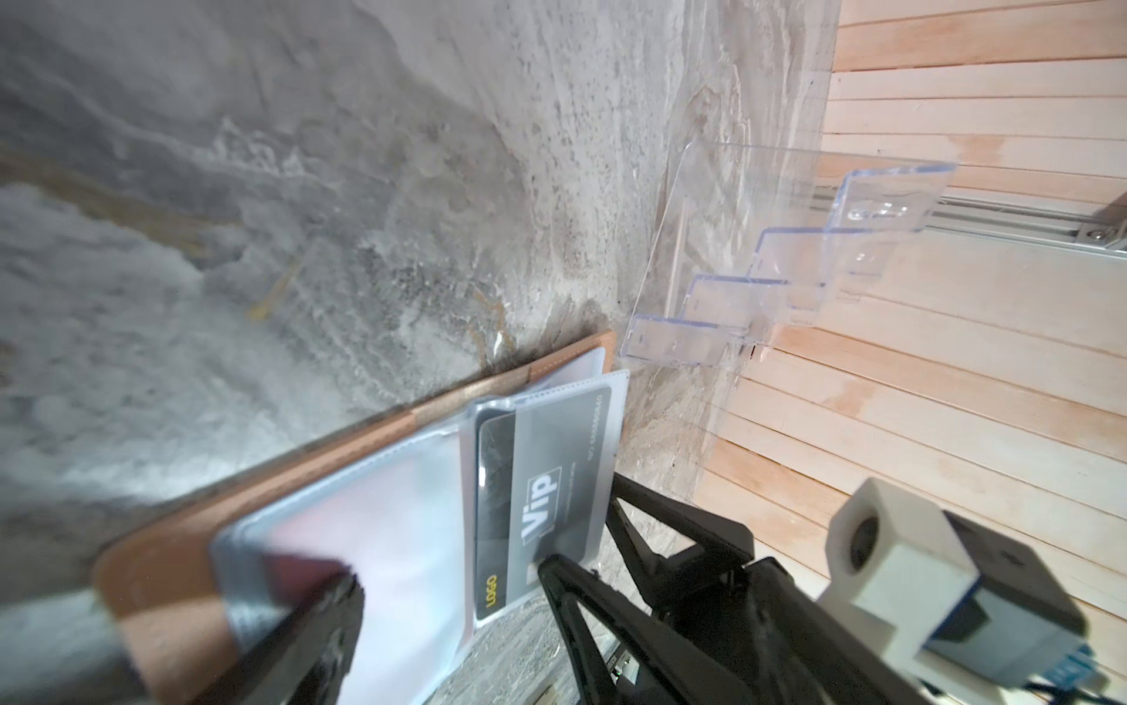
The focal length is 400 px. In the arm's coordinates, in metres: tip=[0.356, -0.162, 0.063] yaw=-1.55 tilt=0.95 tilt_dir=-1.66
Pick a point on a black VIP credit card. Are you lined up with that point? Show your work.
Black VIP credit card: at (542, 444)
Spot straight below the gripper: (430, 492)
Gap right in the picture ≈ 0.037 m
Gap up in the picture ≈ -0.003 m
Picture right, in the arm's axes = (cos(yaw), sin(yaw)) = (cos(-1.55), sin(-1.55)) = (0.021, -1.000)
Picture up, in the arm's axes = (-sin(yaw), cos(yaw)) = (1.000, 0.021)
Move = gap right * picture right + gap up * picture up = 0.037 * (0.021, -1.000) + (-0.003) * (1.000, 0.021) = (-0.002, -0.037) m
Target = tip + move = (0.356, -0.162) + (-0.002, -0.037) = (0.354, -0.199) m
Distance to move = sqrt((-0.002)^2 + (-0.037)^2) = 0.037 m
Lined up (within 0.02 m)? 0.037 >= 0.02, so no
